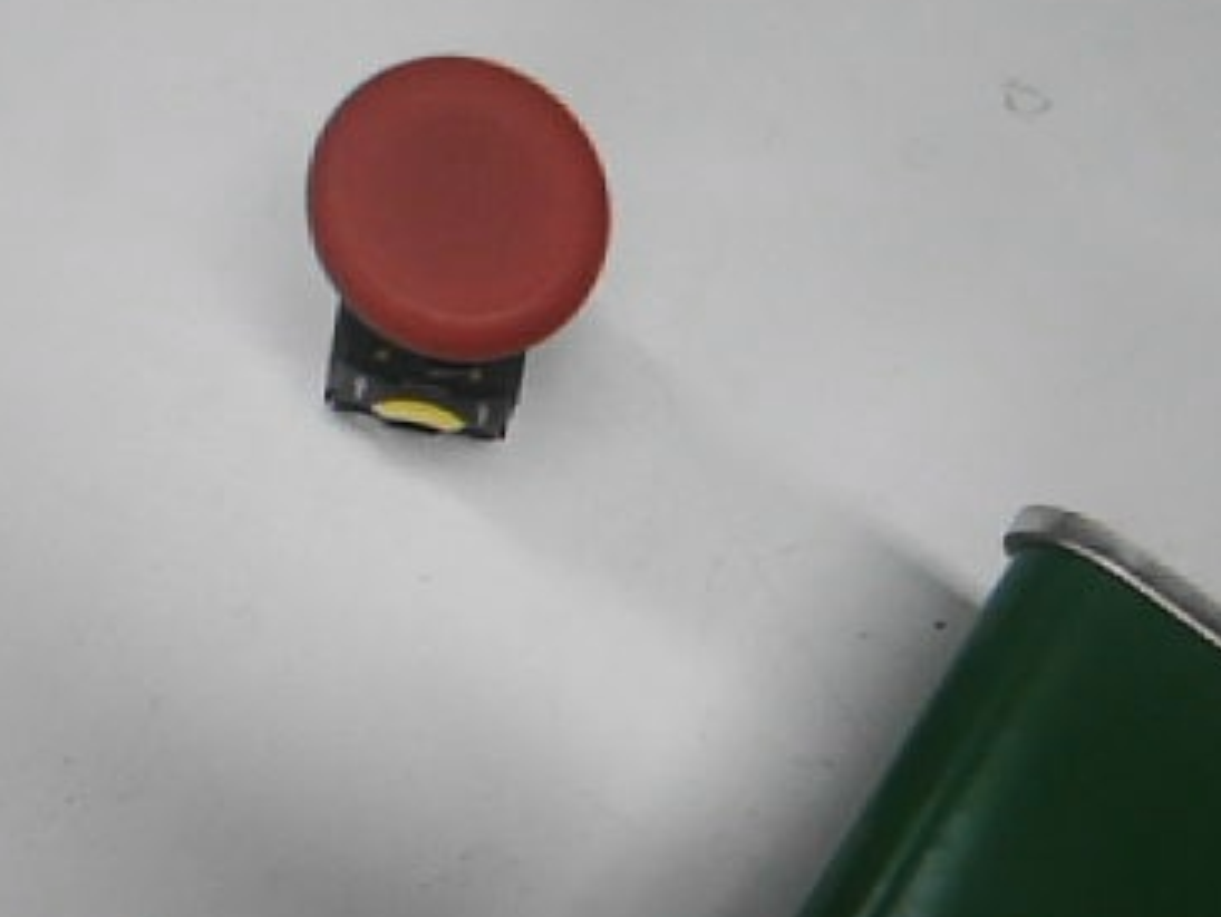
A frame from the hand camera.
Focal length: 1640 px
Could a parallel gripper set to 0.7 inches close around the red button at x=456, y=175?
No.
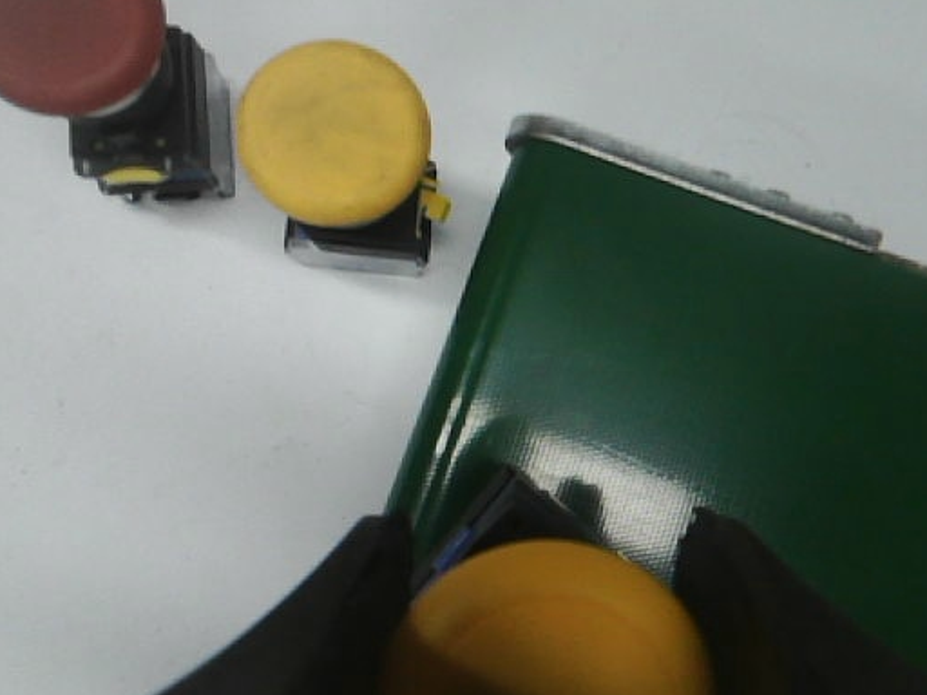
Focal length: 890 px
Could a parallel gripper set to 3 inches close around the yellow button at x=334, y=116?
Yes.
